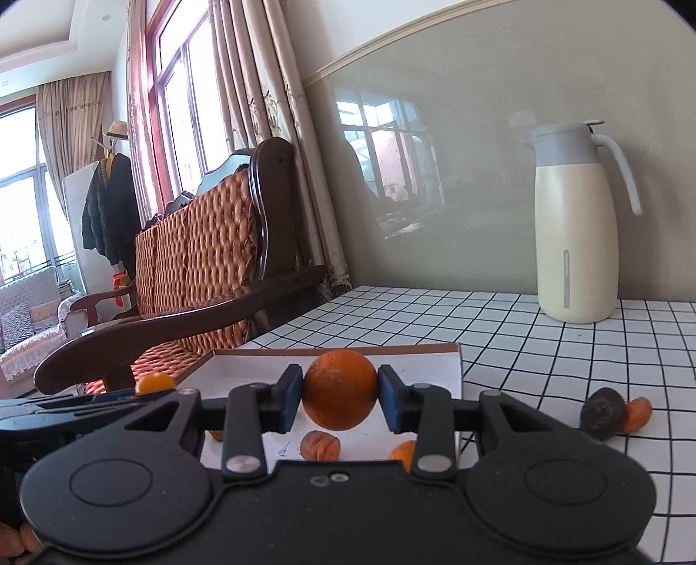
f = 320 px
Q: Of the two, the peach-like fruit at pixel (321, 446) and the cream thermos jug at pixel (576, 226), which one is farther back?
A: cream thermos jug
Q: From the camera, how far is the checked tablecloth at pixel (543, 361)? I need it in centimeters.
A: 31.8
Q: Of pixel (282, 230) and the dark round fruit at pixel (602, 413), which lies nearer to the camera?
A: dark round fruit at pixel (602, 413)
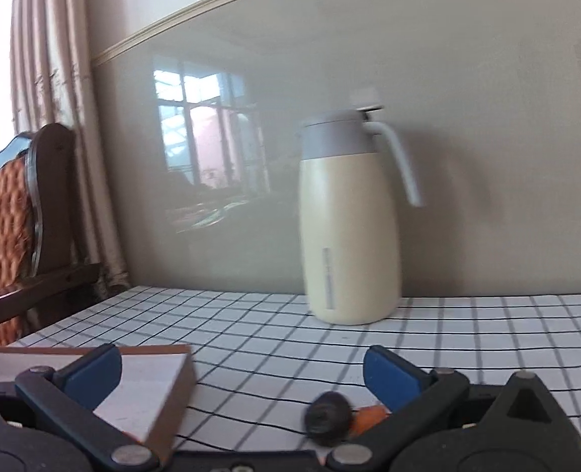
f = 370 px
Q: Of the two, pixel (105, 153) and the dark fruit at pixel (326, 417), which one is farther back?
A: pixel (105, 153)
Q: From the camera, how far is pixel (70, 10)? I need it in centimeters.
A: 68.0
Q: Of pixel (328, 44) and pixel (306, 393), which lies nearer to the camera?
A: pixel (306, 393)
